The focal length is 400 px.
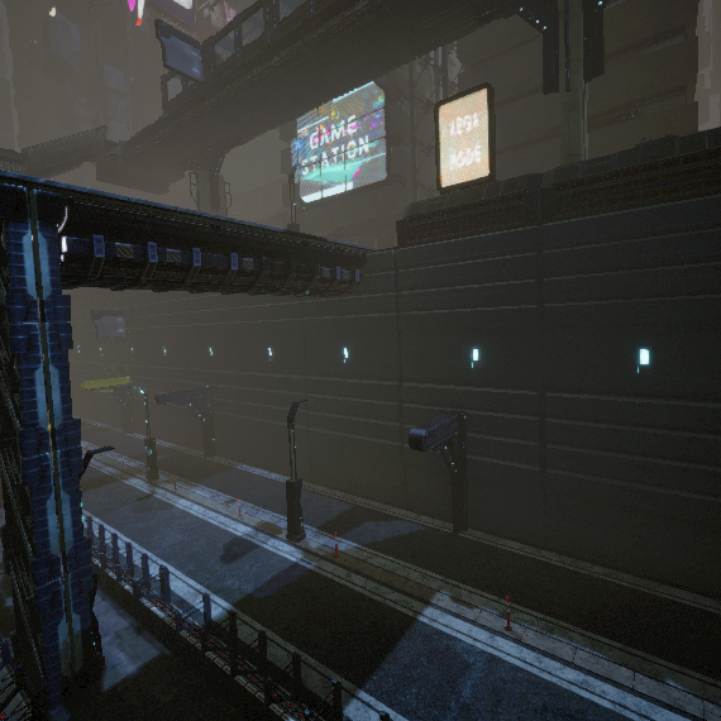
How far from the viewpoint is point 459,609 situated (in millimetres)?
12509

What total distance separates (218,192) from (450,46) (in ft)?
70.6

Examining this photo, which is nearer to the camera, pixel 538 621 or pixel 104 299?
pixel 538 621

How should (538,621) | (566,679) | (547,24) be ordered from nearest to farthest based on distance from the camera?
(566,679), (538,621), (547,24)

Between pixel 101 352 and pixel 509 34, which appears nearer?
pixel 509 34

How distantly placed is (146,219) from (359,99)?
26.1 m

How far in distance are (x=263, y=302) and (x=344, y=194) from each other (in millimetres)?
13720

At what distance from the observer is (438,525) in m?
17.5

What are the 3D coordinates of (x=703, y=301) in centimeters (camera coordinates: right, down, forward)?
(997, -173, 1195)

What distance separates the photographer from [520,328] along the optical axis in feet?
49.6

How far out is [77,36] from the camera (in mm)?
64282

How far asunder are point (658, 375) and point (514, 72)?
2092 centimetres

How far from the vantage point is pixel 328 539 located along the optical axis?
16.7 metres

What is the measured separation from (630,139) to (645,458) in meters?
17.4

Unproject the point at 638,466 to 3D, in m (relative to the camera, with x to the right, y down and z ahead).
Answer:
(8.93, 3.38, 13.37)

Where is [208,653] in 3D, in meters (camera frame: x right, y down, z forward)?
(-3.79, 7.24, 10.19)

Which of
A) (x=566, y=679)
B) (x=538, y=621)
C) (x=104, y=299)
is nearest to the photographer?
(x=566, y=679)

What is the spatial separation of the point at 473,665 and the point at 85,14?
9762 cm

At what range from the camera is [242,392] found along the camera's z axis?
83.4 ft

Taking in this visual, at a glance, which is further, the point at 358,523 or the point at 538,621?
the point at 358,523

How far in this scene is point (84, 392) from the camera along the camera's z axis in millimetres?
41329

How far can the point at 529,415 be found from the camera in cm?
1542

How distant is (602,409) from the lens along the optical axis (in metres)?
13.8
